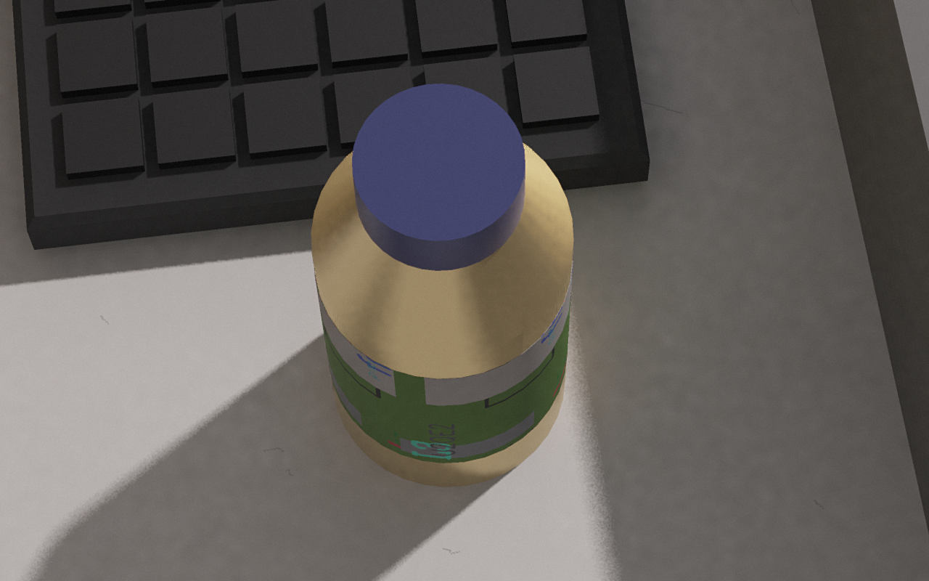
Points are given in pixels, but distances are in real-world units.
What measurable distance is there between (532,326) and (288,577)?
0.294ft

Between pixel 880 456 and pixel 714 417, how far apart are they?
0.113ft

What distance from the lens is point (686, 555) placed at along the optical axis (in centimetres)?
56.8

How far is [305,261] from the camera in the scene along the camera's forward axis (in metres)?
0.593

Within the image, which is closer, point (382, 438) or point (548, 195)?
point (548, 195)

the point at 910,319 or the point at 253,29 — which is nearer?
the point at 910,319

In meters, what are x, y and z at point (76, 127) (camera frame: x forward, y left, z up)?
(0.587, 0.081, 0.034)

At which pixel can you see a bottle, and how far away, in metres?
(444,288), 0.497 metres

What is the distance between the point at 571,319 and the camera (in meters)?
0.588

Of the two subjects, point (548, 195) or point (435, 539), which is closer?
point (548, 195)

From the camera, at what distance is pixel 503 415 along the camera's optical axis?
543 mm

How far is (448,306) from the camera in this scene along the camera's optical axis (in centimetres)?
50.0

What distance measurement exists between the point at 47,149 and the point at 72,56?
2.1 cm

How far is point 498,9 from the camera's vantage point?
0.600 m

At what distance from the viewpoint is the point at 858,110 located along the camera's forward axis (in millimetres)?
579

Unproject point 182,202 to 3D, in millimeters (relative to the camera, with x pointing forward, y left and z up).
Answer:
(584, 58, 18)

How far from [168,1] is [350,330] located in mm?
118

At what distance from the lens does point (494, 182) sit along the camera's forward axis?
0.486m
